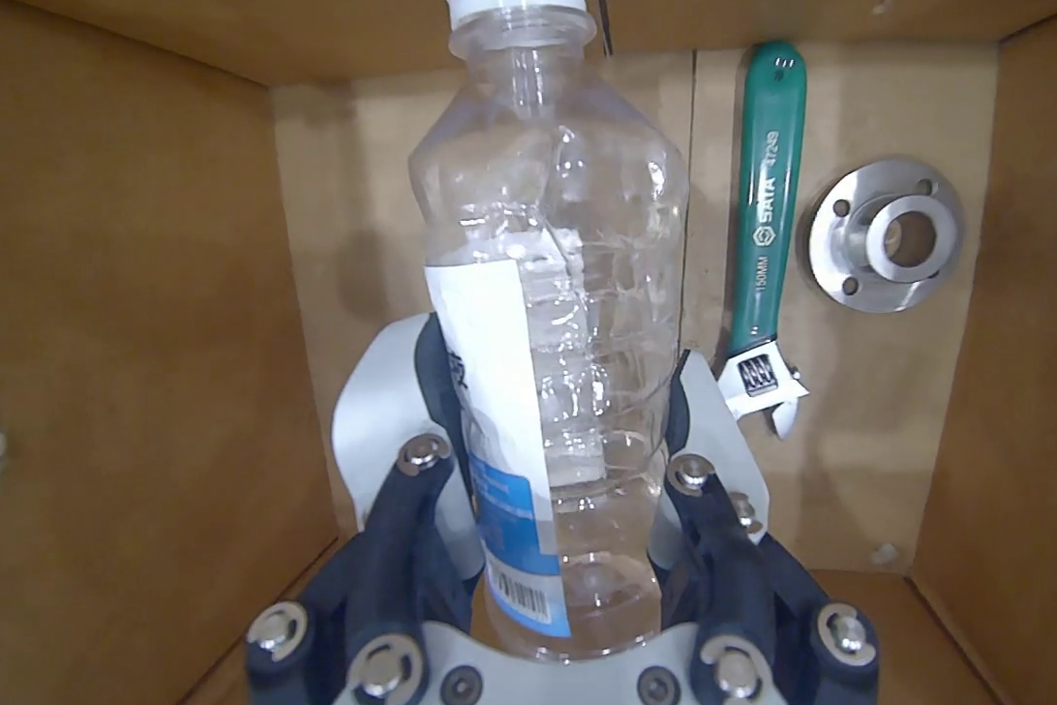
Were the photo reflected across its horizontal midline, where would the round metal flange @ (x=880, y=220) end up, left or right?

right

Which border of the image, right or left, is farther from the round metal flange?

left

